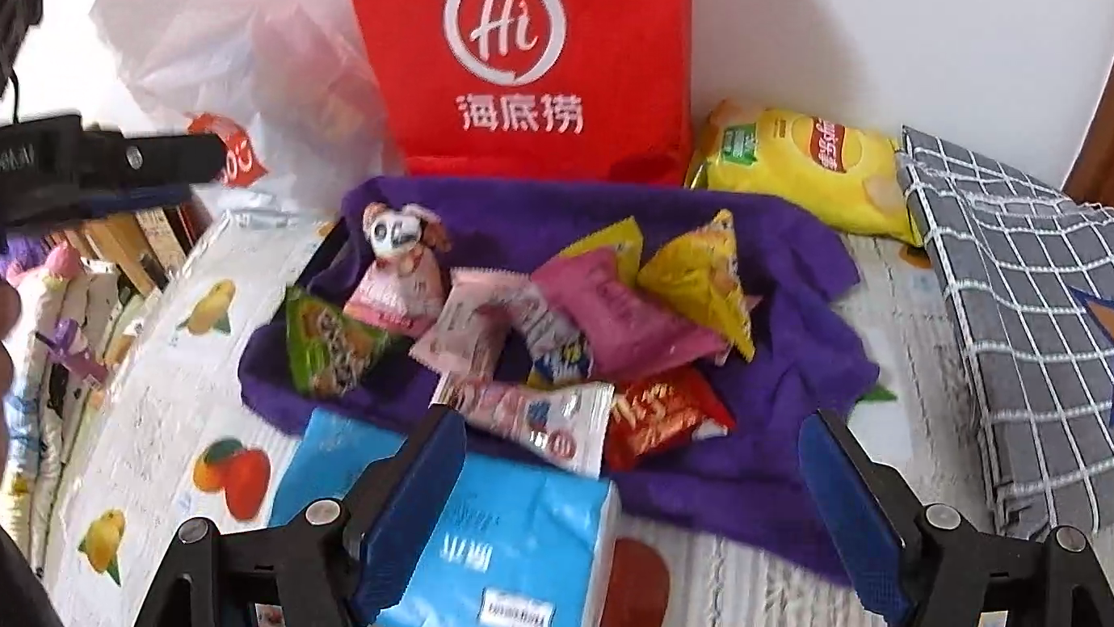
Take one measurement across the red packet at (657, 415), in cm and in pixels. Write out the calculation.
Physical size ≈ 3.6 cm
Endpoints: (644, 379), (670, 447)
Size in the image = sqrt((670 - 644)^2 + (447 - 379)^2) = 73 px
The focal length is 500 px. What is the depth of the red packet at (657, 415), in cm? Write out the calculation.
Distance = focal length * physical size / size in the image = 500 * 3.6 / 73 = 24.7 cm
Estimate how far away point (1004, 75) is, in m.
0.340
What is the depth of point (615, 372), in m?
0.239
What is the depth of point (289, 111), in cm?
30.4
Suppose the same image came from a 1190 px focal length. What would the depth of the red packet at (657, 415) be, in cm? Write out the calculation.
Distance = focal length * physical size / size in the image = 1190 * 3.6 / 73 = 58.7 cm
